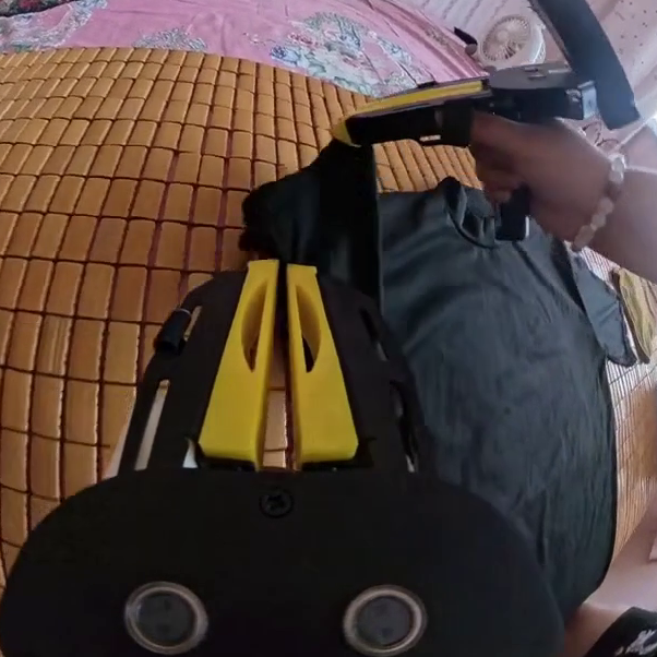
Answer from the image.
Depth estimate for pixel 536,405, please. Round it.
15 inches

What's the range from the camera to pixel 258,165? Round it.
12 inches

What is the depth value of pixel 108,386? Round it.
8 inches

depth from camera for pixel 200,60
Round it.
12 inches

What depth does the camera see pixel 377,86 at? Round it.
19 inches

